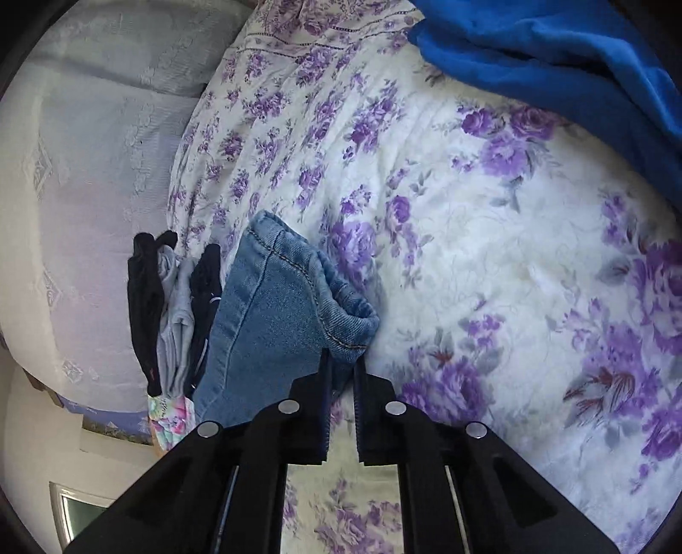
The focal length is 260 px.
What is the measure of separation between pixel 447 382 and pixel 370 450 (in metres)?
0.035

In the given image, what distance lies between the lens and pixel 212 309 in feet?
1.189

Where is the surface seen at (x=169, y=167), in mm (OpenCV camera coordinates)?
(-408, -289, 463)

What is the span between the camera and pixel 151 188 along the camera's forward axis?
475mm

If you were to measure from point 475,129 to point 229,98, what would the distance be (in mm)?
453

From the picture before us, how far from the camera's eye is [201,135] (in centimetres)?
39.6

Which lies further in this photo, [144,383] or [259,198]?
[144,383]

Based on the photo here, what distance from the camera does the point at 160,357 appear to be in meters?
0.363

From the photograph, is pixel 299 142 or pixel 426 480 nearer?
pixel 426 480

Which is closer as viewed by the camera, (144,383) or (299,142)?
(299,142)

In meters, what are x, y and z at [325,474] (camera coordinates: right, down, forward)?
(-0.010, 0.101, 0.120)

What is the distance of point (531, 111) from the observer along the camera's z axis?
62mm

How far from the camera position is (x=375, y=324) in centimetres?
10.8

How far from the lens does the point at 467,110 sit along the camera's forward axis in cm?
8.7

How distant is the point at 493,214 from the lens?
0.075 m

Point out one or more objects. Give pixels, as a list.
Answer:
- jeans [273, 315]

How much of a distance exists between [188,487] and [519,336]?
3.71 inches

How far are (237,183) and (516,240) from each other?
1.433ft
